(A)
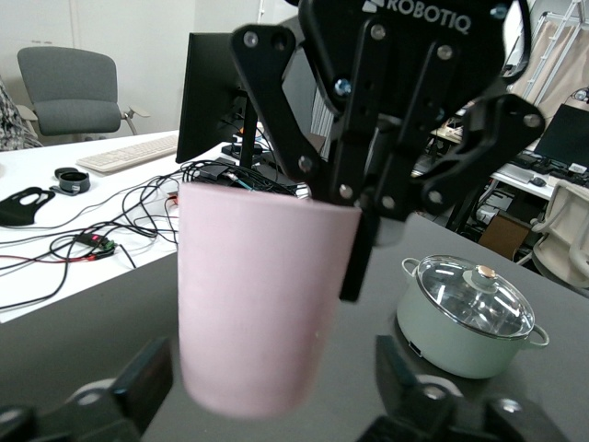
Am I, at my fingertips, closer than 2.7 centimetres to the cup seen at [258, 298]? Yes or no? no
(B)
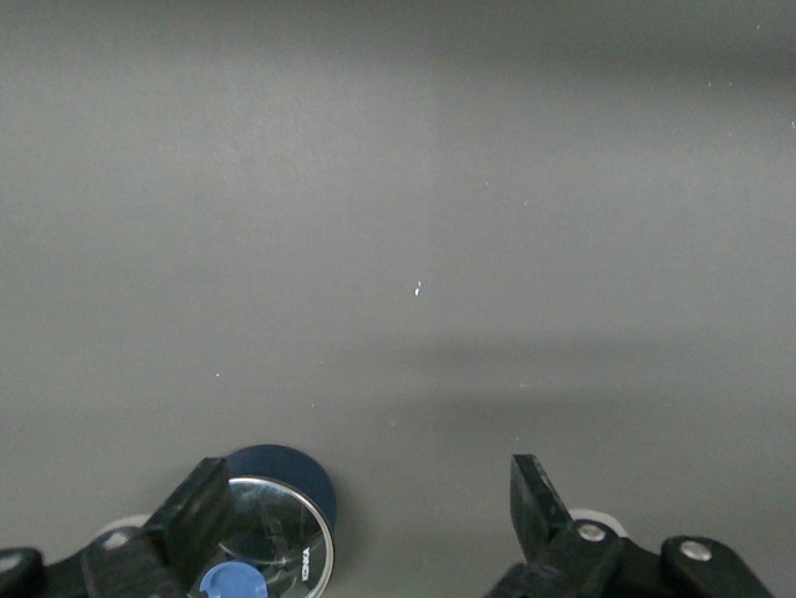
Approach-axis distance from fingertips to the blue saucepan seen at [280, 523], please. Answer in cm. 29.6 centimetres
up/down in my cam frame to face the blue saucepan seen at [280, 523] down
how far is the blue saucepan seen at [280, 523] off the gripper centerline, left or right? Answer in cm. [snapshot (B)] left 11.1 centimetres
